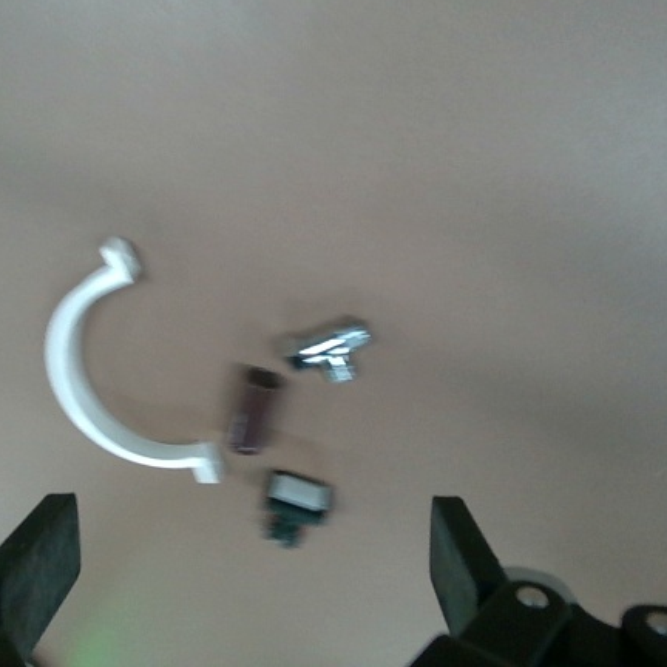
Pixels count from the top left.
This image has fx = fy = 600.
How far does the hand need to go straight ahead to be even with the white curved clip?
0.291 m
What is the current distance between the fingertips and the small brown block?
0.275 m
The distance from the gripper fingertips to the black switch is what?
0.304 m
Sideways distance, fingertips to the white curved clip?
0.161 m to the left
